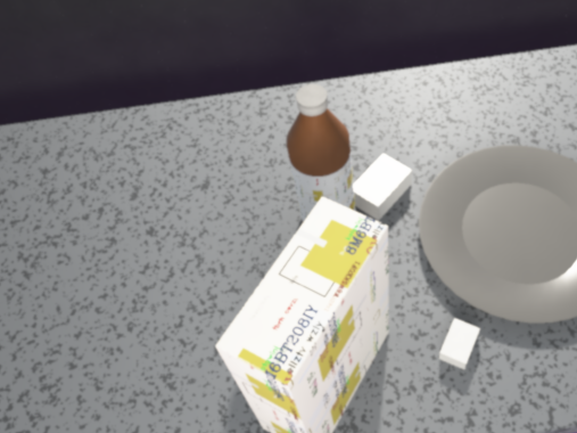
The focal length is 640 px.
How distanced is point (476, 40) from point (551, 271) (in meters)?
0.514

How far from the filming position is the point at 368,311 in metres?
0.575

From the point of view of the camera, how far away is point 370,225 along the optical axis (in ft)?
1.708

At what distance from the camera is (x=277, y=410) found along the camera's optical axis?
0.548m

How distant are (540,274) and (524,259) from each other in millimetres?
25

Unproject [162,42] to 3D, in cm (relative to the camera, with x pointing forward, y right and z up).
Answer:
(102.0, -19.4, 27.0)

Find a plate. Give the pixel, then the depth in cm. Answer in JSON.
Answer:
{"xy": [525, 234], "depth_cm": 73.4}

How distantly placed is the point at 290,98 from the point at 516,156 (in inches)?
12.80

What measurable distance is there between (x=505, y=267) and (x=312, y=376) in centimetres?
32.0

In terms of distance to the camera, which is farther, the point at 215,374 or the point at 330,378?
the point at 215,374

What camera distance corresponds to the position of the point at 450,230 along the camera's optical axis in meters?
0.745

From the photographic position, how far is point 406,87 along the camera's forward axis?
89.5 cm

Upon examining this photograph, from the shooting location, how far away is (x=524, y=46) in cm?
108.0

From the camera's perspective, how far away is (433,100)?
2.868ft

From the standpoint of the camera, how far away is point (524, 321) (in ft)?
2.174

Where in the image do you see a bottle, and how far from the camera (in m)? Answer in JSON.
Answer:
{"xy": [319, 153], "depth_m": 0.642}

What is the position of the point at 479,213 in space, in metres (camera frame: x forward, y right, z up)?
(0.758, 0.233, 0.003)

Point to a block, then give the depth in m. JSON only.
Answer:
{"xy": [459, 343], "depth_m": 0.659}
